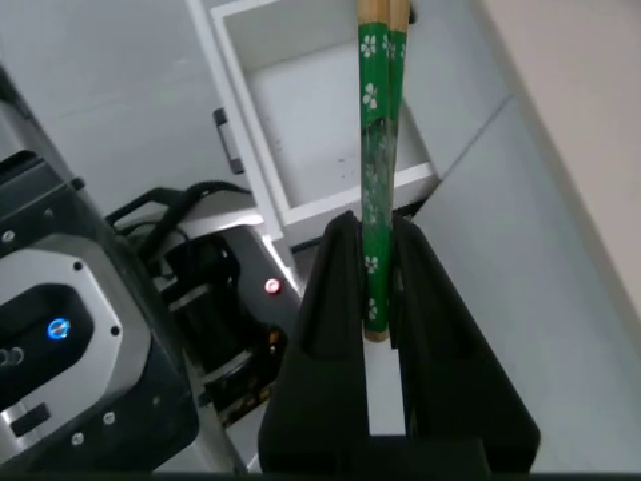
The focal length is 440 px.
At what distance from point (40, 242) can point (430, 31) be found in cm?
37.0

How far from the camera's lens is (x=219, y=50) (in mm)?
570

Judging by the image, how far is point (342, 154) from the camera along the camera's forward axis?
0.684m

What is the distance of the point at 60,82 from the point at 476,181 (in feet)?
4.052

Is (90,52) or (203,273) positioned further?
(90,52)

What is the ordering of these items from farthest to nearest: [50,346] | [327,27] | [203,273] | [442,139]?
[203,273] > [327,27] > [442,139] > [50,346]

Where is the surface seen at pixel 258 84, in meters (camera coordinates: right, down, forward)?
(-0.101, -0.255, 0.720)

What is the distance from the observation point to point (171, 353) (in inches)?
13.70

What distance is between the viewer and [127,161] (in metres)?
1.152

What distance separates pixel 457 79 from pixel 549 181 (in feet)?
0.442

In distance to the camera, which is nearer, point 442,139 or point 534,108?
point 534,108

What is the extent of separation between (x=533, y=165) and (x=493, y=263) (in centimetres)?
15.7

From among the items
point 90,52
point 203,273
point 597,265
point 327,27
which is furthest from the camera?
point 90,52

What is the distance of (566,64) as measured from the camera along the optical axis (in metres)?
0.263

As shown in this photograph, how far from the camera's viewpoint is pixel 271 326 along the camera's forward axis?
0.802m

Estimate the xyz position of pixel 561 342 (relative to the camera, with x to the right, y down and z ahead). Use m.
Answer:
(0.200, 0.085, 0.350)

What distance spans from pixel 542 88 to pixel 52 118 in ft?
4.235

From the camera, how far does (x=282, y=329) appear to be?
0.798 m

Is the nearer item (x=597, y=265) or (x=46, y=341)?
(x=597, y=265)

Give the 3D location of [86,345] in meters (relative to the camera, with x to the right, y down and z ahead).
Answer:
(-0.179, 0.080, 0.341)

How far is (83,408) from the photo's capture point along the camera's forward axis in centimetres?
32.2

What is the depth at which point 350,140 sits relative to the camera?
68.5 centimetres

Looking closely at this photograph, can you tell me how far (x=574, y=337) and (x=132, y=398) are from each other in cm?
34.1
